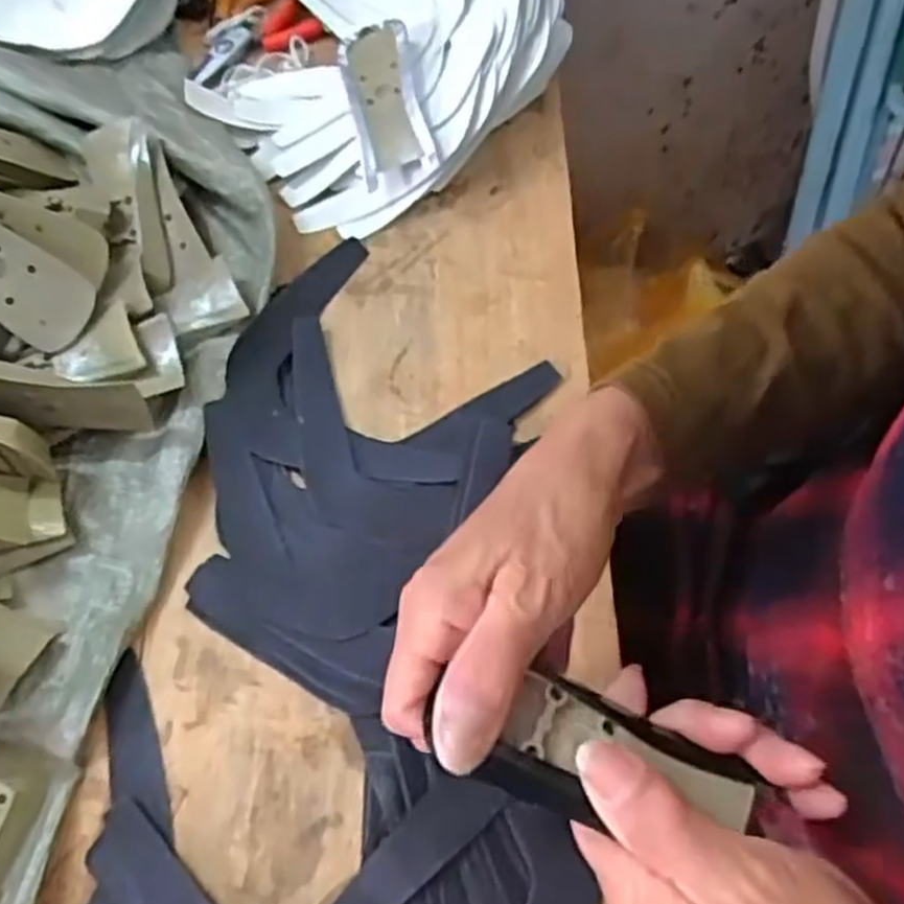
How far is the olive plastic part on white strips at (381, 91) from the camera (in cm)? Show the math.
Edge pixels: (366, 27), (392, 171)
Actual size: about 8.8 cm
Size in pixels = sqrt((392 - 366)^2 + (171 - 27)^2) = 146 px
Focal length: about 840 px
Distance from the camera = focal length * actual size / size in pixels = 840 * 8.8 / 146 = 50.6 cm
